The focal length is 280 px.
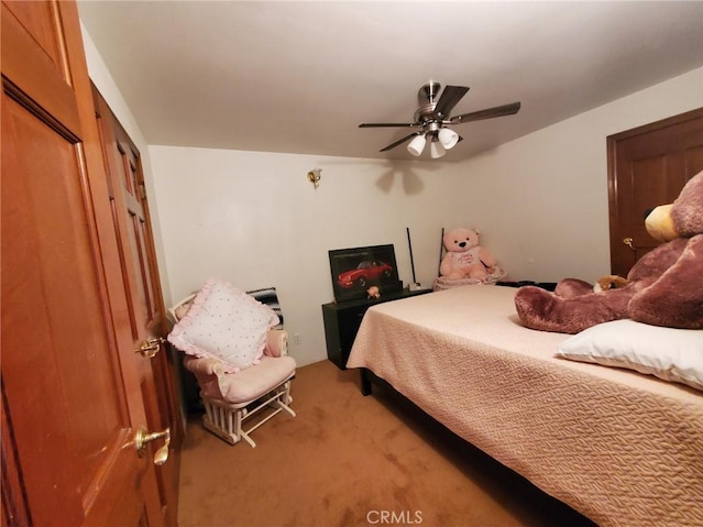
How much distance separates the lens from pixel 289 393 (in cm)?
243

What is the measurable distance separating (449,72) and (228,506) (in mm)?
2781

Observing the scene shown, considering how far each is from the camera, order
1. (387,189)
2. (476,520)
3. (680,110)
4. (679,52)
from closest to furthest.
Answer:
(476,520) < (679,52) < (680,110) < (387,189)

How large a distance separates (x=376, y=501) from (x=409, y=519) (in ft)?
0.58

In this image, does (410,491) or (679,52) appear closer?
(410,491)

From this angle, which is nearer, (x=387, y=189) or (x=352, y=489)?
(x=352, y=489)

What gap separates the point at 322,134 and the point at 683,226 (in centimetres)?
237

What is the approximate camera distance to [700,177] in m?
1.08

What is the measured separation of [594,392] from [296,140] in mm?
2671

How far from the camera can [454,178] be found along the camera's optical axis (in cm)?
396

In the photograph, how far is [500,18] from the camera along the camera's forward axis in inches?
52.8

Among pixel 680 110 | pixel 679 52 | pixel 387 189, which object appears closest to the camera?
pixel 679 52

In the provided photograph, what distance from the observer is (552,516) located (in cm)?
114

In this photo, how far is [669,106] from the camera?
2.15 metres

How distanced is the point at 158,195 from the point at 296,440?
7.52 feet

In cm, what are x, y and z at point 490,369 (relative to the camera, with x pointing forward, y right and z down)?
(130, 65, 49)

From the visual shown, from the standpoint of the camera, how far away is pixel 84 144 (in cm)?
61

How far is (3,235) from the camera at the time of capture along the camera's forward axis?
0.32 metres

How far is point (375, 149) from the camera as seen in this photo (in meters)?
3.09

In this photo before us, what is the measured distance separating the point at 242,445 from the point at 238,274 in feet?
4.87

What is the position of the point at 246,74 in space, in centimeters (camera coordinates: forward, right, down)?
(160, -60, -109)

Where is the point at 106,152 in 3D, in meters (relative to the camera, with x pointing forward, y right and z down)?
(0.97, -0.85, -0.39)

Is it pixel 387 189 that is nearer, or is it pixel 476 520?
pixel 476 520
